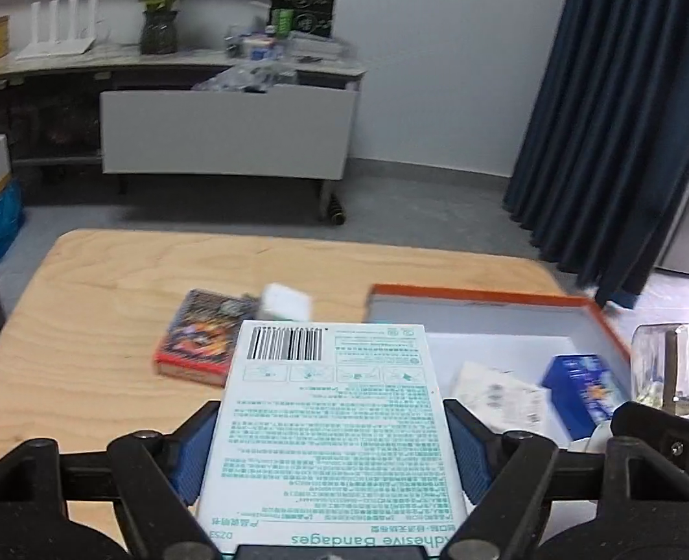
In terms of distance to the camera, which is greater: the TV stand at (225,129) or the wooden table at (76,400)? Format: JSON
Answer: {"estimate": "TV stand"}
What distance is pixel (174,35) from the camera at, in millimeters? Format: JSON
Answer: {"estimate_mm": 1143}
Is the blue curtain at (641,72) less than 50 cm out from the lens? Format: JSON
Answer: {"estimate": false}
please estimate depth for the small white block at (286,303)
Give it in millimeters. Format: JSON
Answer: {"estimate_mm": 390}
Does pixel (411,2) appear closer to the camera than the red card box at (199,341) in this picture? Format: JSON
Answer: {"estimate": false}
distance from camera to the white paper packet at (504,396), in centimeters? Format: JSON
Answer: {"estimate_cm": 34.2}
